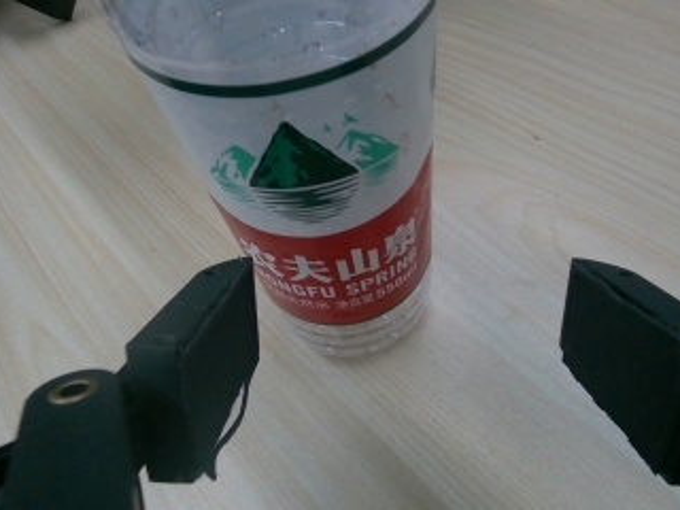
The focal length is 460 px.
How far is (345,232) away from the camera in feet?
0.351

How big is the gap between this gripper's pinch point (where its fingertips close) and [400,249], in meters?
0.014

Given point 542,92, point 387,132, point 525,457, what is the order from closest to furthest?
point 387,132 → point 525,457 → point 542,92

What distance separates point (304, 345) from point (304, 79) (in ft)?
0.416

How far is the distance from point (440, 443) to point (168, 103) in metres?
0.132

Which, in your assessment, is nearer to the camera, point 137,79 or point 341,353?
point 341,353

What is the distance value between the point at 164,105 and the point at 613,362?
9.3 cm

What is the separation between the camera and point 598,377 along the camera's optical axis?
84 mm

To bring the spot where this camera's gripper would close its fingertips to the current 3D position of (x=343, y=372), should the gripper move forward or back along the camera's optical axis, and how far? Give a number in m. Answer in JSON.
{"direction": "forward", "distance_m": 0.062}

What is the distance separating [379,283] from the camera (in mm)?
131

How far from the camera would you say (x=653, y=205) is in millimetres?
197

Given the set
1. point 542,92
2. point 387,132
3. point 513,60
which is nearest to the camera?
point 387,132

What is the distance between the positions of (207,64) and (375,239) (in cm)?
5.6

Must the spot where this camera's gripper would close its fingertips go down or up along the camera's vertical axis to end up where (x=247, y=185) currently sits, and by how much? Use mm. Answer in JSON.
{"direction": "up", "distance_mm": 20}

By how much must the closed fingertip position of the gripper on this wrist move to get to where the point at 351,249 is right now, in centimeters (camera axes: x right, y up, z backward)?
(-1.3, 0.8, -0.2)

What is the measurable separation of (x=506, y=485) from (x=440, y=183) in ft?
0.438

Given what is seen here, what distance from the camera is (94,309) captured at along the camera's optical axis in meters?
0.207

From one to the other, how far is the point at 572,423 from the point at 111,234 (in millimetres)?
217

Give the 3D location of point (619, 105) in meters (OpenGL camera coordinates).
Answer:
(0.150, 0.080, -0.237)

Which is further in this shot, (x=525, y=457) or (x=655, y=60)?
(x=655, y=60)

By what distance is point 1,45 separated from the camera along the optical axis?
36.2 centimetres

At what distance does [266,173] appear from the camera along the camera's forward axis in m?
0.090

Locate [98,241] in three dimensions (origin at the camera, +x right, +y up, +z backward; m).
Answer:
(-0.116, 0.007, -0.230)

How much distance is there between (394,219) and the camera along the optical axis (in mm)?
111

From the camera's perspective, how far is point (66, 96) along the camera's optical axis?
0.309 m

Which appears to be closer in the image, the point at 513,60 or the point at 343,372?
the point at 343,372

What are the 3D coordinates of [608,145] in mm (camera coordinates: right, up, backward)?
(134, 55, -222)
